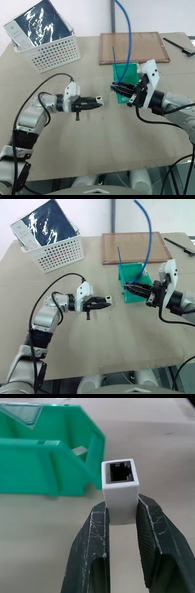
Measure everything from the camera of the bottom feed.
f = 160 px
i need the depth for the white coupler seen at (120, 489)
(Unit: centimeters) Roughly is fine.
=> Roughly 7 cm
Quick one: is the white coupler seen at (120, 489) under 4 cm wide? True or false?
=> True
